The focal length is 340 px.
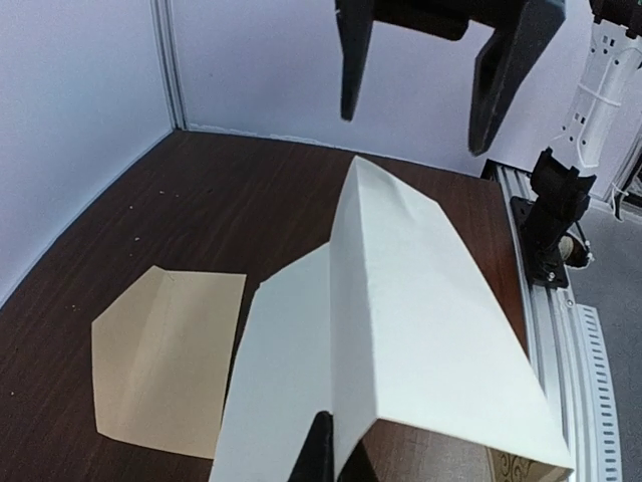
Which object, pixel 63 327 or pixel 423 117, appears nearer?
pixel 63 327

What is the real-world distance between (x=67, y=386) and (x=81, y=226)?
0.936 feet

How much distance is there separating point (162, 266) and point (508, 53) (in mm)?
430

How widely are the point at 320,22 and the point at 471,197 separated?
413 millimetres

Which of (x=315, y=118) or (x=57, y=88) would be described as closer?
(x=57, y=88)

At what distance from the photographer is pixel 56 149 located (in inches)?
16.46

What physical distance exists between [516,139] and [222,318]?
613 mm

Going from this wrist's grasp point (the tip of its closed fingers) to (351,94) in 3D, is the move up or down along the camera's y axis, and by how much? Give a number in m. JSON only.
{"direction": "up", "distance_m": 0.117}

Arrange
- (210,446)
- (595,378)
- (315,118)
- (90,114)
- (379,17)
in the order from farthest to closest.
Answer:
1. (315,118)
2. (90,114)
3. (595,378)
4. (210,446)
5. (379,17)

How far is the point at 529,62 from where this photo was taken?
0.358 ft

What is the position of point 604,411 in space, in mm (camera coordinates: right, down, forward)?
(320, 186, 273)

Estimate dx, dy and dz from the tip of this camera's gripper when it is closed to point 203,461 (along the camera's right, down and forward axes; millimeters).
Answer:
(-115, 136, 157)

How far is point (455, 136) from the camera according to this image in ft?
1.980

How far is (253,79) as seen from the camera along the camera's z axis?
623mm

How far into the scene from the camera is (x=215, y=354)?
1.073 feet

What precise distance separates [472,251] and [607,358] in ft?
0.807

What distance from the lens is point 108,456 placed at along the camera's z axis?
9.30 inches

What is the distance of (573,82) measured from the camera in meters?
0.459

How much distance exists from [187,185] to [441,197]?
0.429 metres

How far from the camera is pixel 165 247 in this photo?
43.0 cm

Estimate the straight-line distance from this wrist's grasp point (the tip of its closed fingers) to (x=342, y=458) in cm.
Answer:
2.6

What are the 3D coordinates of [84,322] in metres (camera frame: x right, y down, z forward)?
(-0.303, 0.089, 0.337)

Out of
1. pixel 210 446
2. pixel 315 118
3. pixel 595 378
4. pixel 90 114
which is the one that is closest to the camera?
pixel 210 446

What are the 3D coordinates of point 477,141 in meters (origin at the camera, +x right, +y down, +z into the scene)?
(0.065, -0.048, 0.133)

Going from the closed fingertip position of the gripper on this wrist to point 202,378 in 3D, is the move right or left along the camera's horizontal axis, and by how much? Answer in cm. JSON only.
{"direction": "left", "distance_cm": 13.0}

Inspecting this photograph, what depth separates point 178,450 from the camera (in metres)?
0.253

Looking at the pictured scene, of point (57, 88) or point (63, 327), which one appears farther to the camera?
point (57, 88)
